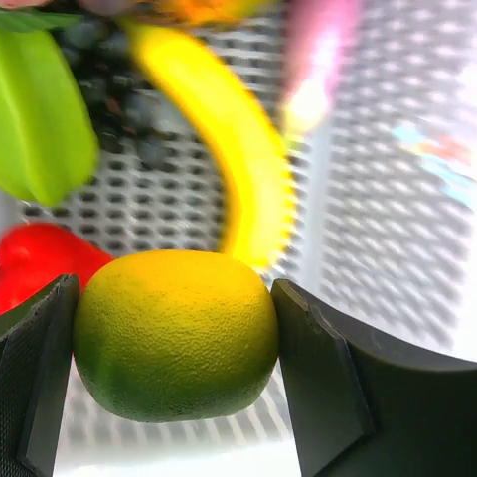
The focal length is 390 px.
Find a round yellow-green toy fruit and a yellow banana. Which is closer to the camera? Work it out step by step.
Round yellow-green toy fruit: pixel (175, 332), depth ≈ 11.0 cm
Yellow banana: pixel (239, 149), depth ≈ 20.3 cm
Compare the depths: 11.0 < 20.3
Closer: round yellow-green toy fruit
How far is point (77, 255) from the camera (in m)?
0.19
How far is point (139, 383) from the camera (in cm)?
10.9
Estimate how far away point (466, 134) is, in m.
0.17
